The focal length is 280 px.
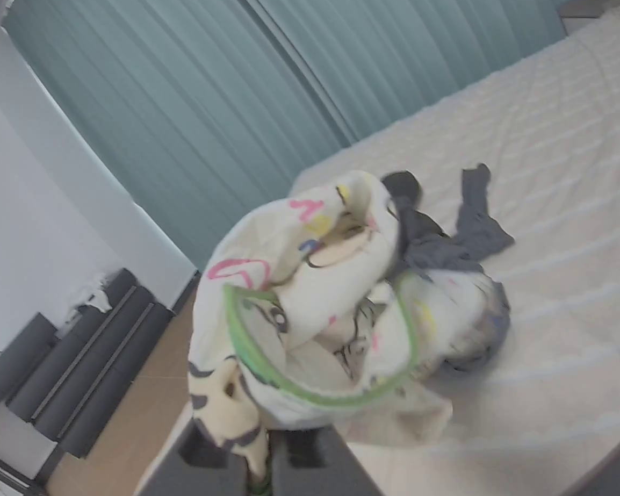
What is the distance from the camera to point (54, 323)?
4.464ft

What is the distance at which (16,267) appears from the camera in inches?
47.43

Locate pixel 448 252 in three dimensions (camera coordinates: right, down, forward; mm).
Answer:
(203, 9, 399)

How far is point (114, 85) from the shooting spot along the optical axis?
1.310m

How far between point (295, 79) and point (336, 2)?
424 mm

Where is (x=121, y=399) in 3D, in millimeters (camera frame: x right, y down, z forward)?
(-1119, 993, 1381)

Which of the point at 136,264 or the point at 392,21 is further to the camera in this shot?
the point at 136,264

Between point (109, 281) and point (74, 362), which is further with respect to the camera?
point (109, 281)

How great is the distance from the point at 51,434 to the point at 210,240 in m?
1.692

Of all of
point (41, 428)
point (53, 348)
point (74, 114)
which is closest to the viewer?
point (41, 428)

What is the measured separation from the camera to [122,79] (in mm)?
1287

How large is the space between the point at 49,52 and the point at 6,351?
2059 millimetres

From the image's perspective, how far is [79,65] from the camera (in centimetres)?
120.7

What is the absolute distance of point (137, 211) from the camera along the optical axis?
1892mm

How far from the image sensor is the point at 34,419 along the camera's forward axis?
35.23 inches

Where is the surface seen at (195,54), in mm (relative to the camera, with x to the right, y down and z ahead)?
(-584, -1050, 1194)

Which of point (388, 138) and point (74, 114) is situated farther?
point (74, 114)

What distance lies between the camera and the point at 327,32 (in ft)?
3.601

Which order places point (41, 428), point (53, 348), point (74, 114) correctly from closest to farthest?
point (41, 428)
point (53, 348)
point (74, 114)

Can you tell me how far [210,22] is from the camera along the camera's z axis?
1.079 m

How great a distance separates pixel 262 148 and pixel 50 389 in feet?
6.146

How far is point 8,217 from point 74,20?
1459mm

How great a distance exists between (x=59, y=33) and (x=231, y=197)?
1749mm
